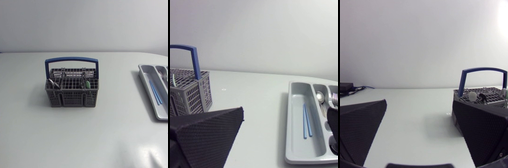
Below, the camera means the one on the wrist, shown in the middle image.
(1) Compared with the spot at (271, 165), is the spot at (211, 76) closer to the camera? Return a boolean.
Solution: False
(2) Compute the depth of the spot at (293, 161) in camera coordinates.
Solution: Approx. 0.214 meters.
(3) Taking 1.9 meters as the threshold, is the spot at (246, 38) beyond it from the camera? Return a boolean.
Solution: False
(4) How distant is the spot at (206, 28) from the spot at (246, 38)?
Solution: Approx. 0.288 meters.
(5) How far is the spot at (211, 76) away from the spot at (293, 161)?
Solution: Approx. 0.641 meters.
